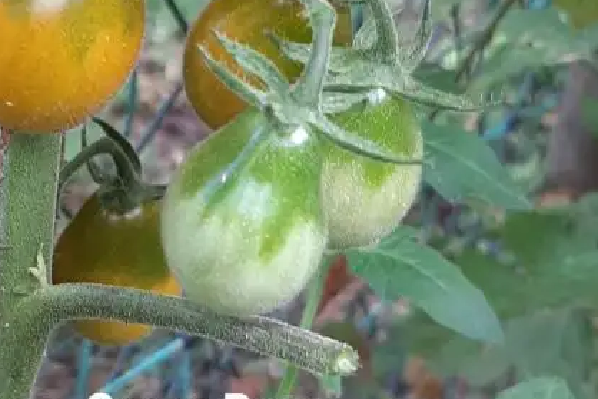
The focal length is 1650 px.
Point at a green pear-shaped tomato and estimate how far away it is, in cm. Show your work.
Location: (245, 216)
Edge pixels: (223, 311), (269, 119)
Span in the image = √((269 − 223)² + (311 − 119)²) = 197 px
True span ≈ 3.2 cm
Distance from the camera = focal length × true span ÷ span in the image = 1650 × 3.2 ÷ 197 = 26.8 cm
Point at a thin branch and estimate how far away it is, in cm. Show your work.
Location: (192, 323)
Edge pixels: (32, 295), (355, 358)
Span in the image = √((355 − 32)² + (358 − 295)²) = 329 px
True span ≈ 5.8 cm
Distance from the camera = focal length × true span ÷ span in the image = 1650 × 5.8 ÷ 329 = 29.1 cm
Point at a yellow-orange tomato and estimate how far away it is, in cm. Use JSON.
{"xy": [49, 30], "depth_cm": 28.1}
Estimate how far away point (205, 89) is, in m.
0.31
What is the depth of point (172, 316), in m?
0.29
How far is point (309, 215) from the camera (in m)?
0.27
